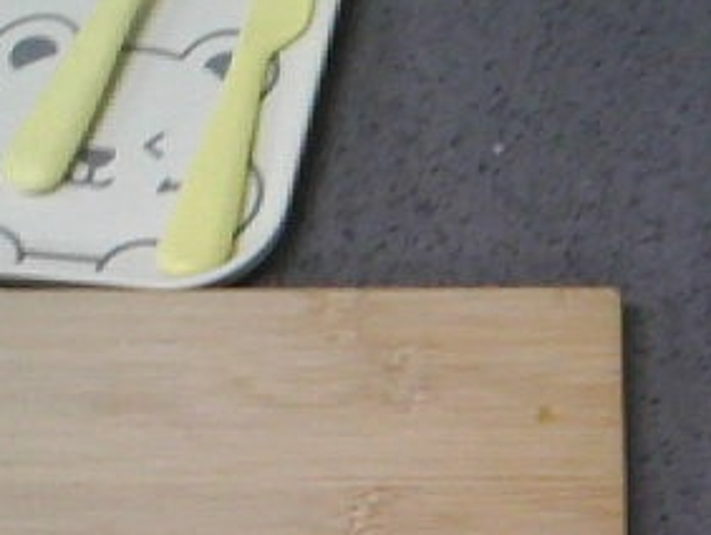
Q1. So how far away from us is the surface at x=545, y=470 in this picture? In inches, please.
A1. 13.1 in

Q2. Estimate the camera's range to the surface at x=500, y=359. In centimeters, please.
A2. 35.3 cm

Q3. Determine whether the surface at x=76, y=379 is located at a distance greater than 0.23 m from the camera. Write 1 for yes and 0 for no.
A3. 1

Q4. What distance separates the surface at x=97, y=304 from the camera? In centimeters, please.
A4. 38.1 cm

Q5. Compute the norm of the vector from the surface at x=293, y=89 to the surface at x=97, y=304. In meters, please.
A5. 0.105 m

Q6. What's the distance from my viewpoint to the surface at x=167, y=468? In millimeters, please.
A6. 349 mm

